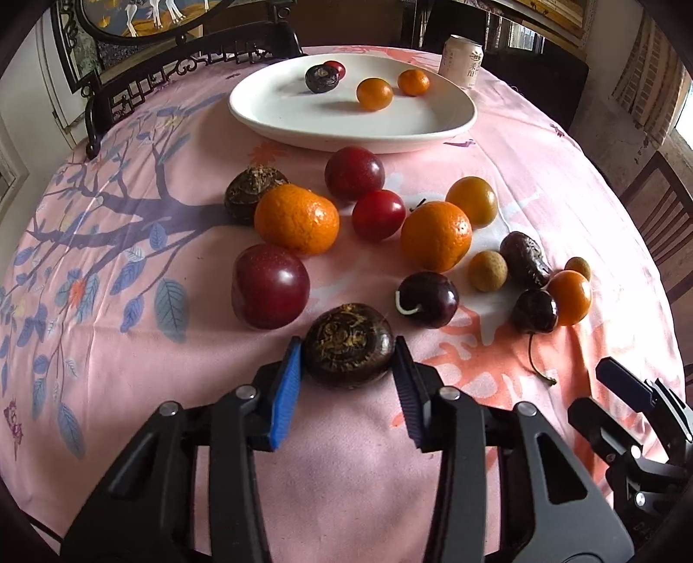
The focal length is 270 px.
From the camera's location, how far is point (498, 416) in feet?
0.23

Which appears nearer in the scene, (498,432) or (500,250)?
(498,432)

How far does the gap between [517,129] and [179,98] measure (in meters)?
0.49

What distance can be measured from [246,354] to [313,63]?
1.186 feet

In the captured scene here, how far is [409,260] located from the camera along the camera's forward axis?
0.15 meters

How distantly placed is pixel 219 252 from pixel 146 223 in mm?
83

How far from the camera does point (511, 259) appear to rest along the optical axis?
0.448ft

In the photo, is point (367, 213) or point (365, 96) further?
point (365, 96)

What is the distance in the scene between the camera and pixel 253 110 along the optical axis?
0.717 feet

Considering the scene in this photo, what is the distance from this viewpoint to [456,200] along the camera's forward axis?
0.514 feet

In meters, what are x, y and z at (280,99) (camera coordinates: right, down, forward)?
(-0.075, -0.198, 0.248)

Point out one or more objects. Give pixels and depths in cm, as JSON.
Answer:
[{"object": "white plate", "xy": [347, 126], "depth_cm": 22.0}]

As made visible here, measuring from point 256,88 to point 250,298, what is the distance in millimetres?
264

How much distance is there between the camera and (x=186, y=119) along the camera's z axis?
0.771 ft

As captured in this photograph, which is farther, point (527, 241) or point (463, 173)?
point (463, 173)

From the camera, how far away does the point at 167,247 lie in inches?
6.00

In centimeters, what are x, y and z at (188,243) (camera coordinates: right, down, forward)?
(-10.6, -2.1, 15.5)

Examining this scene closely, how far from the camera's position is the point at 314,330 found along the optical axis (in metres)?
0.11
